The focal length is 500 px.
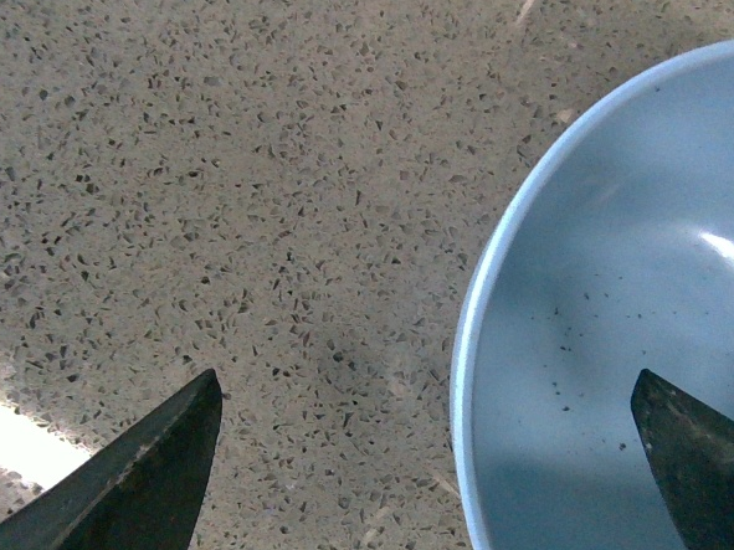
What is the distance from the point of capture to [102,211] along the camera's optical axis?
132mm

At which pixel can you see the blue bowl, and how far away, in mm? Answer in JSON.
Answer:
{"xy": [626, 301], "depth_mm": 139}

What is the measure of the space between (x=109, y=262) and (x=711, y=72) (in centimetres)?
14.0

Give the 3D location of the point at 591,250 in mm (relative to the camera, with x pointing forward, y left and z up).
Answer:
(138, -63, 7)

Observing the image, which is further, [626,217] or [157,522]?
[626,217]

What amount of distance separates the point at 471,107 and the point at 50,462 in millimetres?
147

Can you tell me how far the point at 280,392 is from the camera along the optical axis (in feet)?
0.43

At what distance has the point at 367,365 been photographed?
133 mm

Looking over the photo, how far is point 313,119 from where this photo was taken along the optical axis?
0.459 ft

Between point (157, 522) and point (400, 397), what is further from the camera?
point (400, 397)

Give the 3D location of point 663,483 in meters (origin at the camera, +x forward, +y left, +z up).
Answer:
(0.088, -0.054, -0.038)

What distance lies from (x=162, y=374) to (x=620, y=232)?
0.13m

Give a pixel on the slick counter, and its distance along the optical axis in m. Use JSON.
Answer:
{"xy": [229, 164], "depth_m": 0.136}

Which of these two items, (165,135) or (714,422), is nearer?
(714,422)

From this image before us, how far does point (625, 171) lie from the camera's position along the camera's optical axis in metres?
0.12

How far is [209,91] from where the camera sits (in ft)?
0.45

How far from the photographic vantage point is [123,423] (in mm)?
126

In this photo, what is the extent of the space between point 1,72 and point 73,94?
19 mm

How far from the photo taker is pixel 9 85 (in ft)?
0.44
